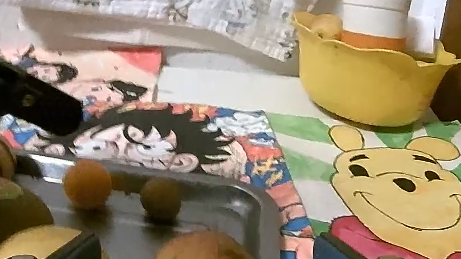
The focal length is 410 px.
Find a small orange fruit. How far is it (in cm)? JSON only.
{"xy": [88, 183], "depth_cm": 26.1}
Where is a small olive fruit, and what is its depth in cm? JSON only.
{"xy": [160, 199], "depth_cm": 26.3}
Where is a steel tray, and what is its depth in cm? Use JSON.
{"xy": [265, 217], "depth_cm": 25.5}
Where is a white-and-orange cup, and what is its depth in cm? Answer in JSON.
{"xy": [375, 18], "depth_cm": 40.3}
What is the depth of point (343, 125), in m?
0.450
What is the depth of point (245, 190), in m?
0.286
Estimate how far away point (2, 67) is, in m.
0.134
